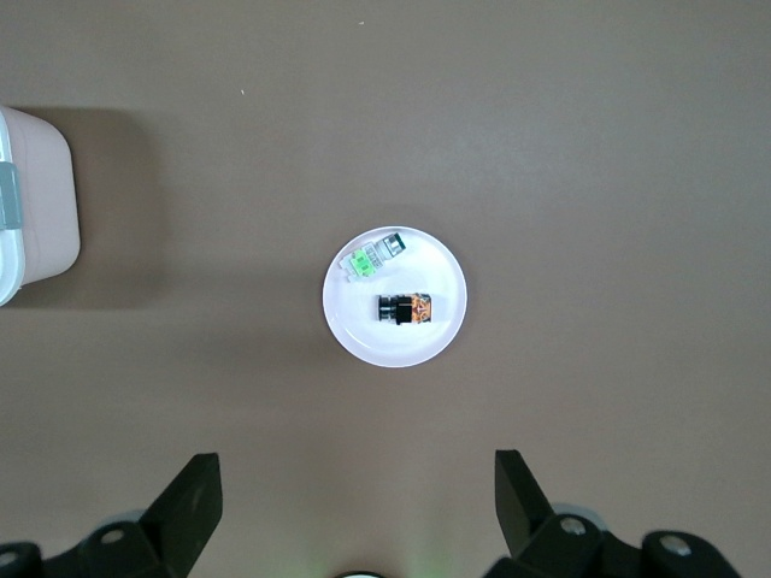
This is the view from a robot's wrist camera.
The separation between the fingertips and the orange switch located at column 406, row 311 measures forty-three centimetres.
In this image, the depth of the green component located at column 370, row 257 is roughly fifty-eight centimetres.
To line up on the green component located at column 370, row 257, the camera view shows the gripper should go up.
